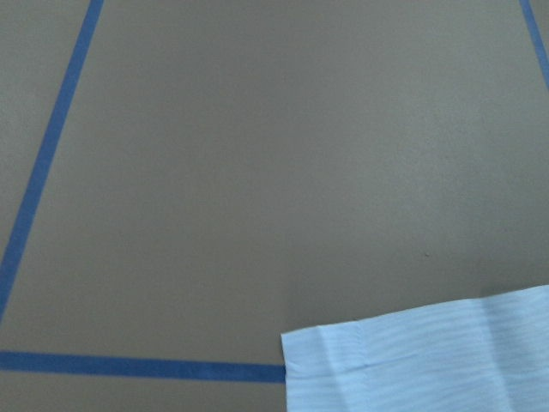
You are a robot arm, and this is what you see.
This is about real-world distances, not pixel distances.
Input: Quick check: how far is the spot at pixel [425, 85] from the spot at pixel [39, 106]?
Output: Estimated: 29.3 centimeters.
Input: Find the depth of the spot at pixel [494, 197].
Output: Roughly 29.6 centimeters.
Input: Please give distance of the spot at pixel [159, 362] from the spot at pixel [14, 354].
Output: It's about 7.6 centimeters.
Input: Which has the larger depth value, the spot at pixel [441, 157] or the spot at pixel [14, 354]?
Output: I think the spot at pixel [441, 157].
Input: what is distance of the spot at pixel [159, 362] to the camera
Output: Depth: 21.9 centimeters.
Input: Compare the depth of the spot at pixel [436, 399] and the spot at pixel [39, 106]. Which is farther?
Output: I'd go with the spot at pixel [39, 106].
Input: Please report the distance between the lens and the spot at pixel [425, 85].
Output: Roughly 33.1 centimeters from the viewpoint.
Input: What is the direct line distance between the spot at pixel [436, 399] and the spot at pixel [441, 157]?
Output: Just about 16.9 centimeters.
